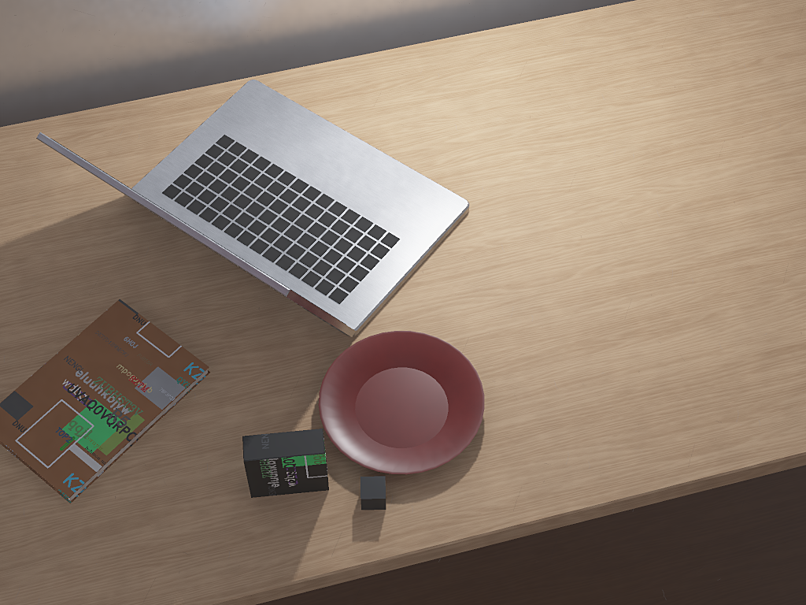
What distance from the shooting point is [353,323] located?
5.025 ft

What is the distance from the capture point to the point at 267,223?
1.609 meters

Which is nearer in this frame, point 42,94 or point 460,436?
point 460,436

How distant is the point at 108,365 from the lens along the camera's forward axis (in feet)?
4.933

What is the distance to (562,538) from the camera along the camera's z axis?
2.329m

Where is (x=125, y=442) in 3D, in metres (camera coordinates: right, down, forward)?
(-0.286, 0.144, 1.451)

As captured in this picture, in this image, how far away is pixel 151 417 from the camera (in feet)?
4.814

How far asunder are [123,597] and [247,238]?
437 mm

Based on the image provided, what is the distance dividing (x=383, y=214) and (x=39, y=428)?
0.452m

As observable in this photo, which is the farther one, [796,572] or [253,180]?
[796,572]

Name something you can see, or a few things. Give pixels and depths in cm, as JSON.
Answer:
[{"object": "box", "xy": [286, 462], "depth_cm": 137.3}, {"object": "plate", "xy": [401, 402], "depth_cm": 148.4}]

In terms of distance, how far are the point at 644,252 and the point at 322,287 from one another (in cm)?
36.8

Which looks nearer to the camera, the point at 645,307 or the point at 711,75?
the point at 645,307

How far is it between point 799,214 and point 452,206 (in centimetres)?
40.1

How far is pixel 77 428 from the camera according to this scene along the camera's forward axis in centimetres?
146.0

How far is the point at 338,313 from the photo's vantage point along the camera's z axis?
153.9 cm

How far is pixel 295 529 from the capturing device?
1407mm

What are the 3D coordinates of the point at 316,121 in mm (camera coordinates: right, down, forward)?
(-104, -218, 1697)
